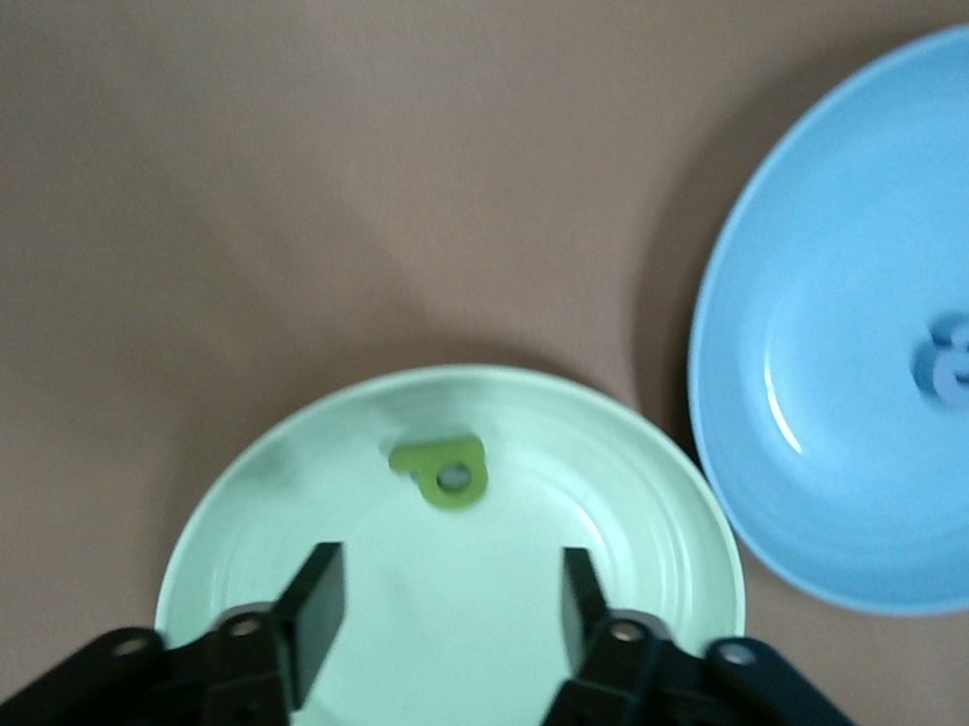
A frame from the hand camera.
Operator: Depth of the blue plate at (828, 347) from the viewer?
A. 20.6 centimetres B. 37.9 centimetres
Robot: A. 20.6 centimetres
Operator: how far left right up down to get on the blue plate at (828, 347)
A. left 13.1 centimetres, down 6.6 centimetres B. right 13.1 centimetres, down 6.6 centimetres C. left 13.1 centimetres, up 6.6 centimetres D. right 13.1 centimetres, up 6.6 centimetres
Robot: D. right 13.1 centimetres, up 6.6 centimetres
